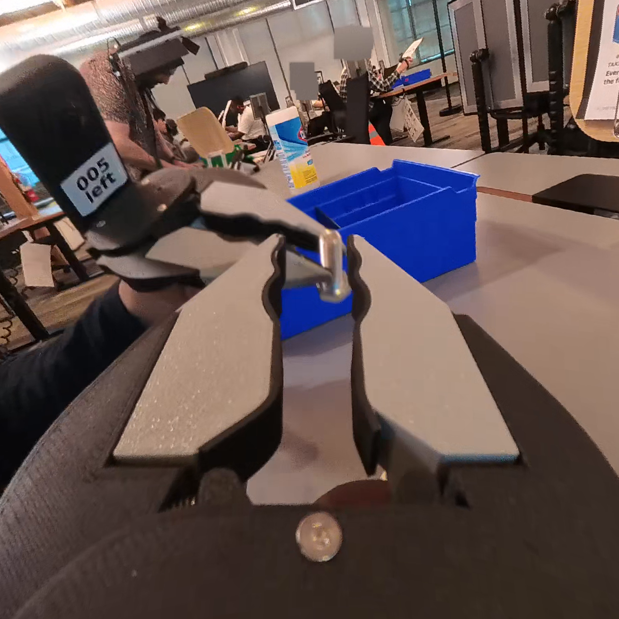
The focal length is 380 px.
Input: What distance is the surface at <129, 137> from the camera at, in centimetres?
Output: about 176.6 cm
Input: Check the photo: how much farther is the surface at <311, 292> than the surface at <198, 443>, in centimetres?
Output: about 33.7 cm
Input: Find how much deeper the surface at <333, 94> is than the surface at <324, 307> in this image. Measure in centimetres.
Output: about 392.5 cm
